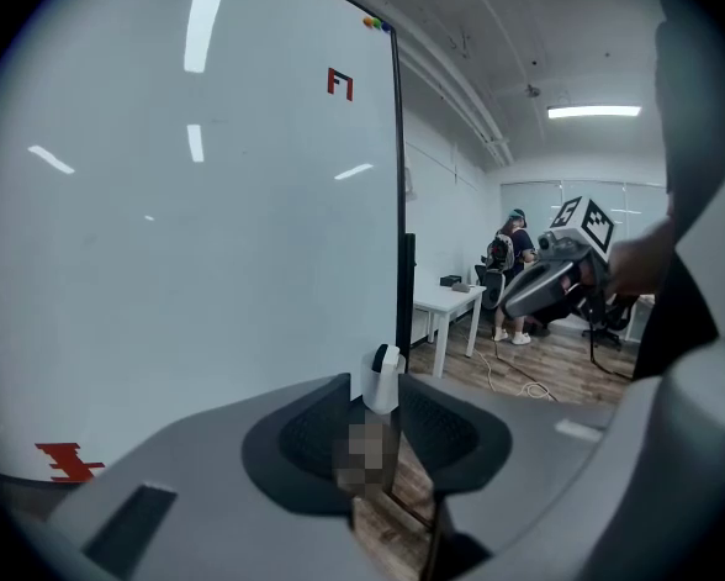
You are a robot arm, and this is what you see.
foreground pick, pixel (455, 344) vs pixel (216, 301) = pixel (216, 301)
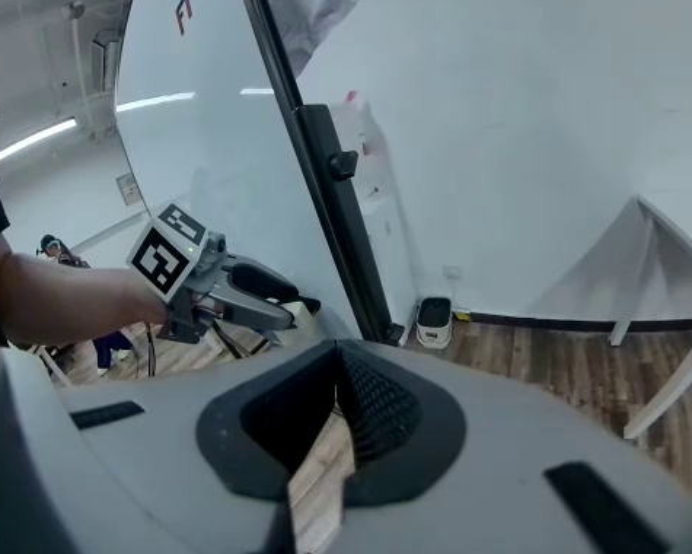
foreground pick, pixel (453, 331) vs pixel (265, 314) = pixel (265, 314)
